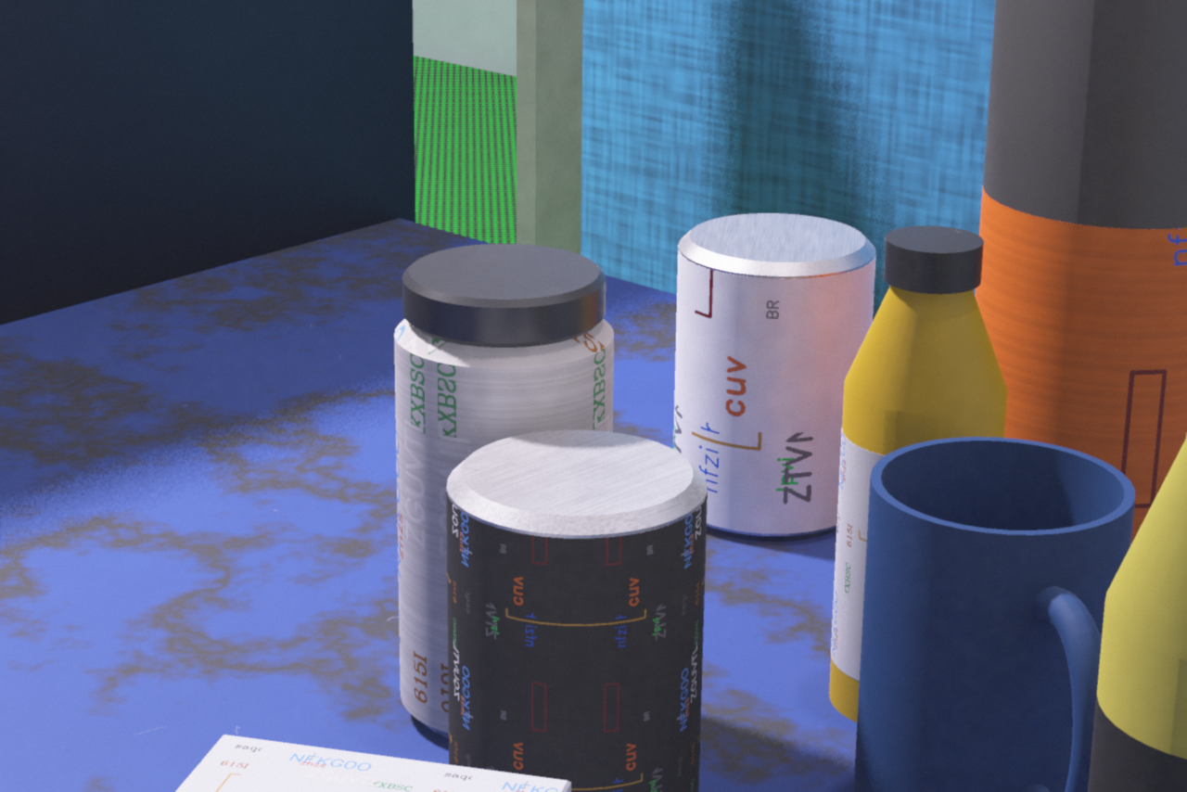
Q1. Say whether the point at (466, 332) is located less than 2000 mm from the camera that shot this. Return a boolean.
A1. True

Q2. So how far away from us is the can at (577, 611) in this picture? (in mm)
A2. ~675 mm.

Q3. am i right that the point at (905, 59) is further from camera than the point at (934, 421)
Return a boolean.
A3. True

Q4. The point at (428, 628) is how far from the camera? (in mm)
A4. ~765 mm.

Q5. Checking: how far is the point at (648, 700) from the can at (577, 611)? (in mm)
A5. ~37 mm.

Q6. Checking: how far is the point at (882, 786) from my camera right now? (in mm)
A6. ~712 mm.

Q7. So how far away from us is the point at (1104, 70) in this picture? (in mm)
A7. ~764 mm.

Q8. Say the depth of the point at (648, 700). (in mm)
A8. ~691 mm.

